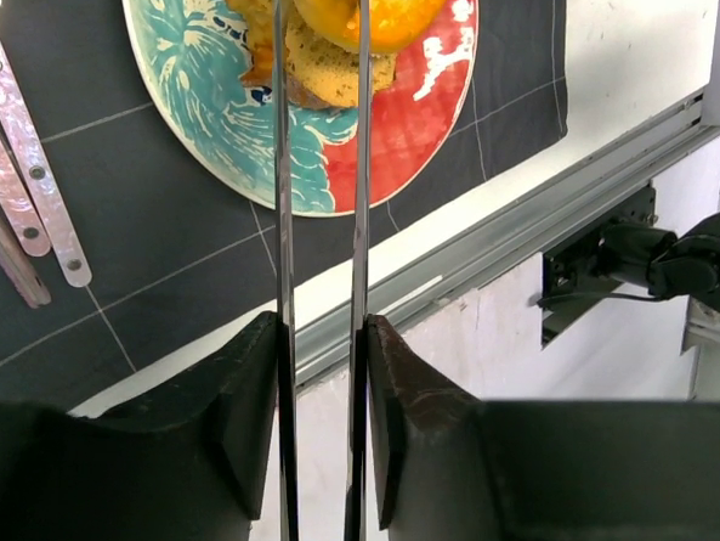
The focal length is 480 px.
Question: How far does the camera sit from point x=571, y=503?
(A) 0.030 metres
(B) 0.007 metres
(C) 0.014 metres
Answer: (A)

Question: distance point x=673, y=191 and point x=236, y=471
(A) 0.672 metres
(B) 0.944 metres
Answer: (A)

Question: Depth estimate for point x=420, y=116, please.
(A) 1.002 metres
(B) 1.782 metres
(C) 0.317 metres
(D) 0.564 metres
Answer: (C)

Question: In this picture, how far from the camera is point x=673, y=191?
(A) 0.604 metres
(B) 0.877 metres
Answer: (A)

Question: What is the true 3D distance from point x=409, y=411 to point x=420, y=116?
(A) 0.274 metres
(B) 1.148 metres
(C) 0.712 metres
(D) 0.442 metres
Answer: (A)

